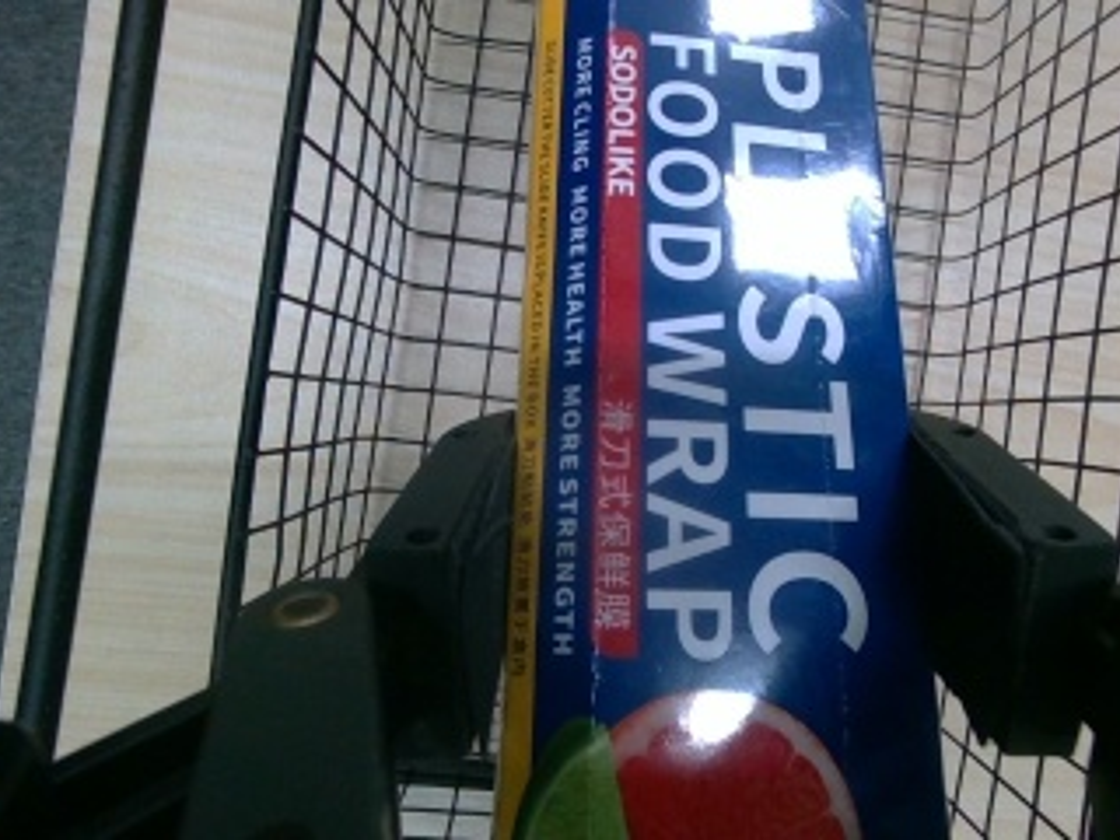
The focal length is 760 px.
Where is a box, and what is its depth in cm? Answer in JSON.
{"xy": [722, 705], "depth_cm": 7.5}
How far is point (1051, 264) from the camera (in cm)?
20.9
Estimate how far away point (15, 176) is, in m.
0.795
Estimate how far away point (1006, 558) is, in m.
0.071
